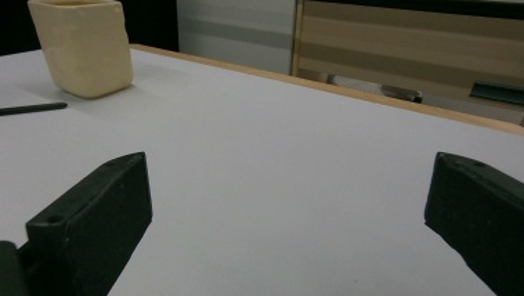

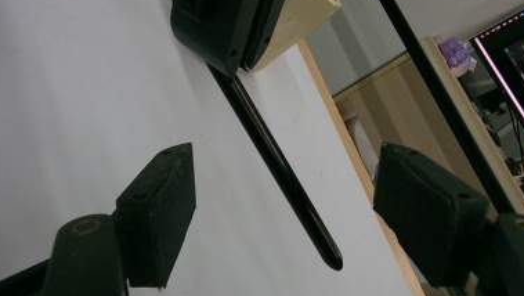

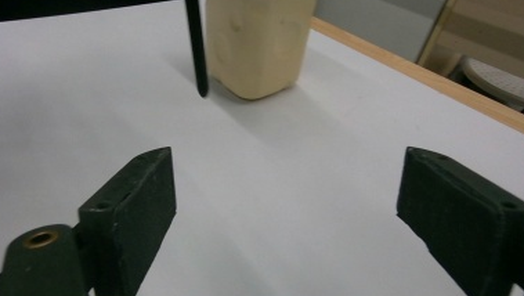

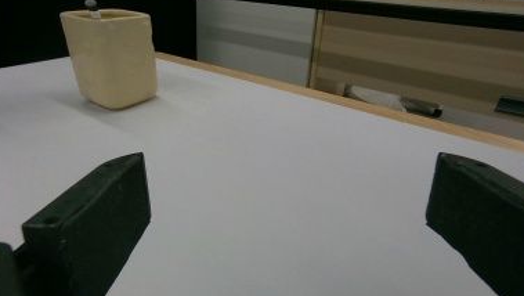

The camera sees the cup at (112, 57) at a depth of 346 millimeters.
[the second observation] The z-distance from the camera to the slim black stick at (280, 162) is 106 millimeters.
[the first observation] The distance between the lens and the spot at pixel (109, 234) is 68 millimeters.
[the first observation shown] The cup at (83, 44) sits 343 millimeters from the camera.
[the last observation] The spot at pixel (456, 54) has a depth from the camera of 1202 millimeters.
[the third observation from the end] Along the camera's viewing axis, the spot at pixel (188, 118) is 224 millimeters out.
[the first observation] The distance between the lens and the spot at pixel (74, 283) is 58 millimeters.
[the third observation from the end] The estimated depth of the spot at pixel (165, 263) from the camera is 74 millimeters.
